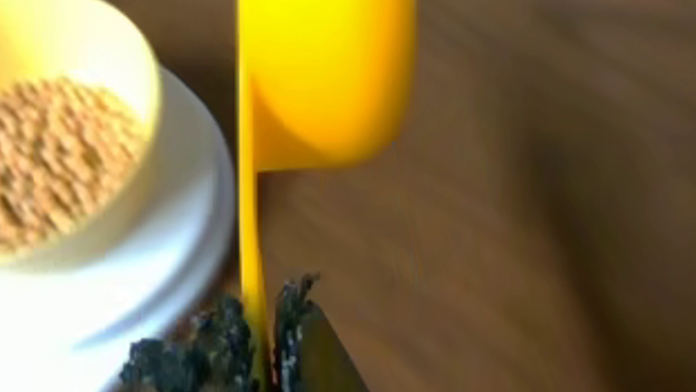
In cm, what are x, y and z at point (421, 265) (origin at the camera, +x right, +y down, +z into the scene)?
(2.9, 2.8, 31.7)

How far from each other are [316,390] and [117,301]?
210 millimetres

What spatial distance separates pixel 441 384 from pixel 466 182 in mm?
90

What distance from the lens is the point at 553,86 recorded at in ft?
1.191

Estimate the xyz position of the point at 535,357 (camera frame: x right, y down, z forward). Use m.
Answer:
(0.071, 0.061, 0.302)

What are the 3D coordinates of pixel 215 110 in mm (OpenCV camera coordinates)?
(-65, -42, 350)

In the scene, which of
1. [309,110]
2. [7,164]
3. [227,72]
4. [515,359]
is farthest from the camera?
[227,72]

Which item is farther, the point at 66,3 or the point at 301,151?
the point at 66,3

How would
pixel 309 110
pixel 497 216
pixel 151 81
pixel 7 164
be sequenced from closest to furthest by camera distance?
pixel 309 110 → pixel 151 81 → pixel 7 164 → pixel 497 216

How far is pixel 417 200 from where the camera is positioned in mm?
331

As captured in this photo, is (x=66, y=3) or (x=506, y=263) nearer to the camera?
(x=66, y=3)

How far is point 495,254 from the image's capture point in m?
0.321

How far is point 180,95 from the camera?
1.004ft

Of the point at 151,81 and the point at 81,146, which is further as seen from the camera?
the point at 81,146

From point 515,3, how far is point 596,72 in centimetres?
5.6

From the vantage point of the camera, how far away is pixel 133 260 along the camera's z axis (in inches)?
10.69

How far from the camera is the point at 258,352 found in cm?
8.8

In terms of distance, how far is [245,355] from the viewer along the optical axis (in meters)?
0.087

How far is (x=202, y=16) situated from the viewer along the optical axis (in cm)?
37.8

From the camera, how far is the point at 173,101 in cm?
30.3

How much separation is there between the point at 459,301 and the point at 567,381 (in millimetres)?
48

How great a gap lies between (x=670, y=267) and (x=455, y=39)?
0.142 meters

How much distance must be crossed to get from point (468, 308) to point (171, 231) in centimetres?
12.4
